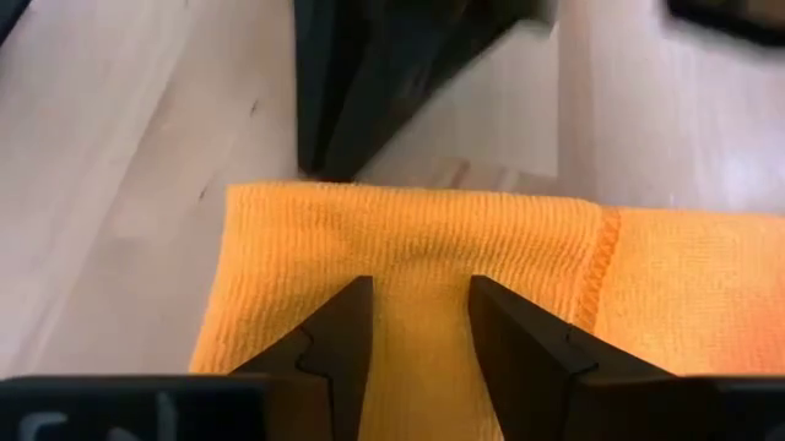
(1) State the lateral offset of the cloth at pixel (664, 279) with respect to the gripper tips. Answer in centimetres. Reply in plain English.
Solution: For the fingers to line up with the cloth at pixel (664, 279), the hand should shift 7.6 cm to the right.
(2) Along the approach axis, how far is the cloth at pixel (664, 279) ahead of the jaws (centimetres)? Reply in plain English.
Solution: Along the gripper's pointing direction, the cloth at pixel (664, 279) lies ahead of the fingertips by 1.5 cm.
